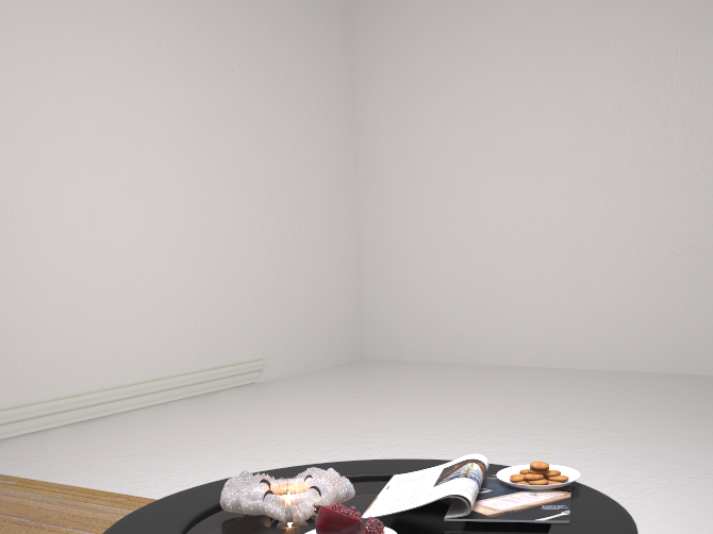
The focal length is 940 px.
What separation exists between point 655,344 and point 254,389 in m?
2.65

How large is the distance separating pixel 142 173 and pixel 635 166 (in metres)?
3.15

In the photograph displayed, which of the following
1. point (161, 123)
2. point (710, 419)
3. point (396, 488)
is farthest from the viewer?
point (161, 123)

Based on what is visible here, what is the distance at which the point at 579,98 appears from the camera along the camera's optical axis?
6.37 m

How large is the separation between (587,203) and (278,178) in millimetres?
2151

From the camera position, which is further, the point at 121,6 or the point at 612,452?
the point at 121,6

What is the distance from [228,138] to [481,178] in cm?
185

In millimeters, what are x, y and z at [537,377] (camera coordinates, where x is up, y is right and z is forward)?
(-729, 1201, 6170)

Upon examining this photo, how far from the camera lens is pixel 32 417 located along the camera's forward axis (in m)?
4.96

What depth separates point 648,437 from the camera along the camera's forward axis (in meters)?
4.23

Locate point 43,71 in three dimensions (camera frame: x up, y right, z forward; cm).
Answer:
(102, -164, 508)

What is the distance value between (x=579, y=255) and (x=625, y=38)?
4.85 feet

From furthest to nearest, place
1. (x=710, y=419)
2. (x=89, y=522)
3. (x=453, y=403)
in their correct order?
(x=453, y=403)
(x=710, y=419)
(x=89, y=522)

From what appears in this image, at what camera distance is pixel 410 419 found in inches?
194

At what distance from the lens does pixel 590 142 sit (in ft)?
20.8

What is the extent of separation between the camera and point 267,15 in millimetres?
6572

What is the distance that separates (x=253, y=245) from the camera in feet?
21.1

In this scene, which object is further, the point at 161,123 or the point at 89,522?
the point at 161,123

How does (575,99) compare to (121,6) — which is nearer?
(121,6)

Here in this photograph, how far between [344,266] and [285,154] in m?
1.05

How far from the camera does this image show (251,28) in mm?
6433

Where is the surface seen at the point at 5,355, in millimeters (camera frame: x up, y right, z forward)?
(-449, -1761, 4871)

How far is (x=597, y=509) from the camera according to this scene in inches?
66.0
